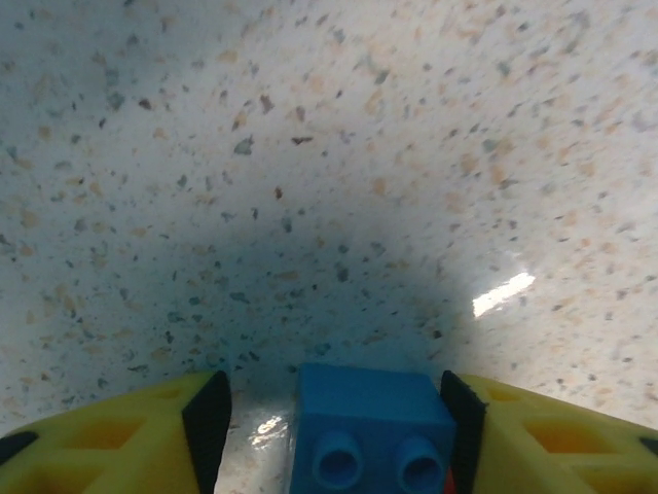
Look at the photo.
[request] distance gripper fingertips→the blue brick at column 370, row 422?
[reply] ~0.6 in.
